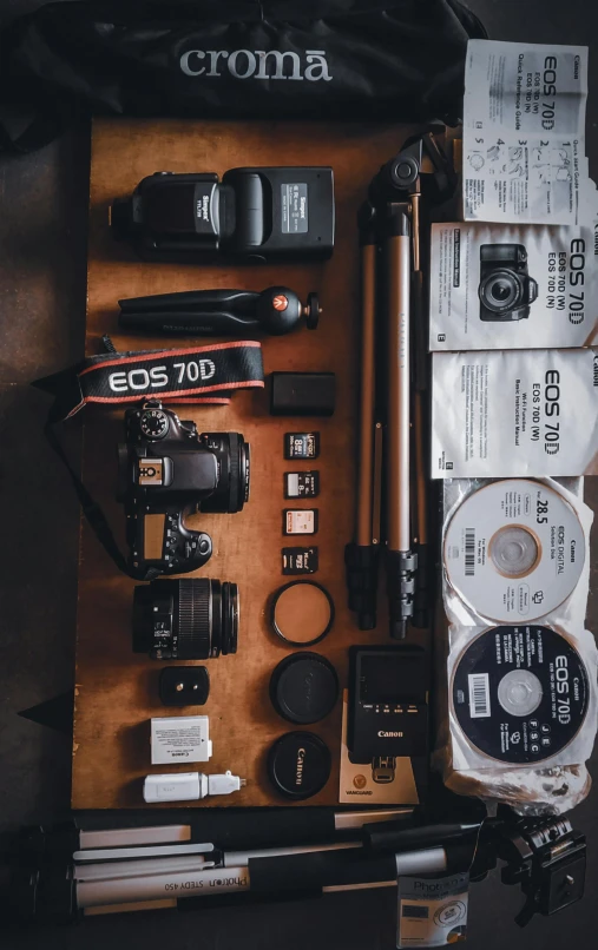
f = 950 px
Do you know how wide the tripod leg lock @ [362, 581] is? Approximately 2.6 centimetres.
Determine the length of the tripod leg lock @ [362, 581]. Approximately 7.4 centimetres.
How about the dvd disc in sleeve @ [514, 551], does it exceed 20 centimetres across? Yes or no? No.
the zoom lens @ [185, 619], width Approximately 6.6 centimetres.
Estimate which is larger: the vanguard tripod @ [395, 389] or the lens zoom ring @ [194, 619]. The vanguard tripod.
